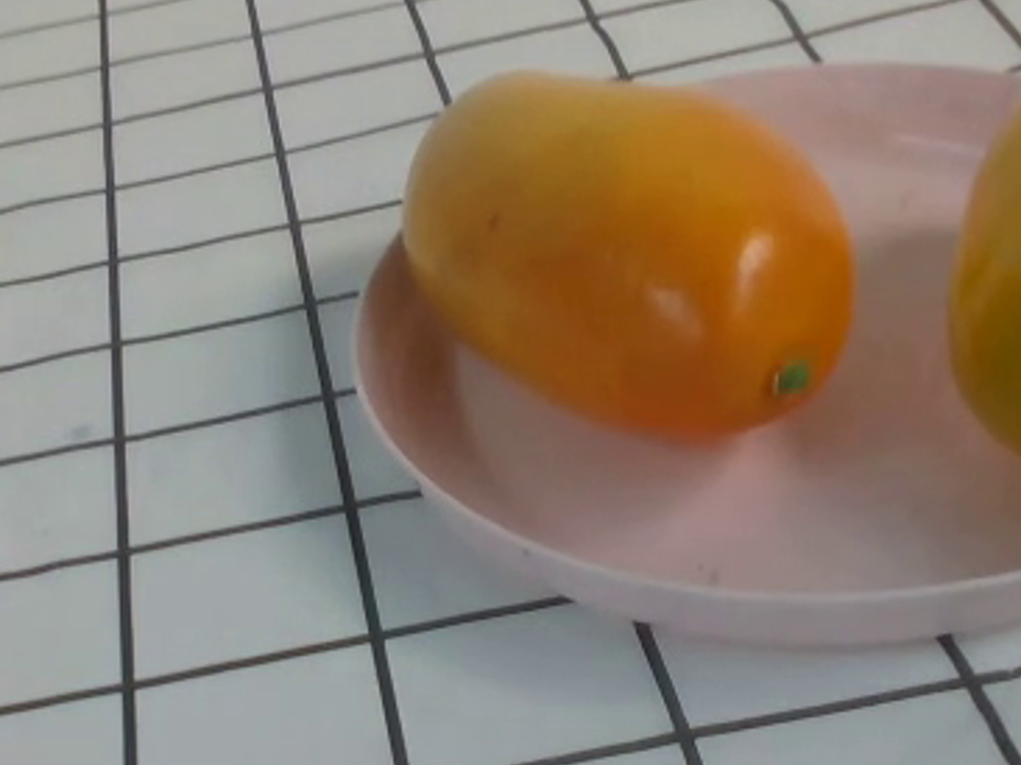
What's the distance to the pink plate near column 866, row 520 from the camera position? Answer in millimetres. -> Around 305 mm.
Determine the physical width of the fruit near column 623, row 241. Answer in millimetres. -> Maybe 64 mm.
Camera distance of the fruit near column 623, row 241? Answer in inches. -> 11.7 in.
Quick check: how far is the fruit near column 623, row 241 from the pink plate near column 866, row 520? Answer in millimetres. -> Around 67 mm, point to point.
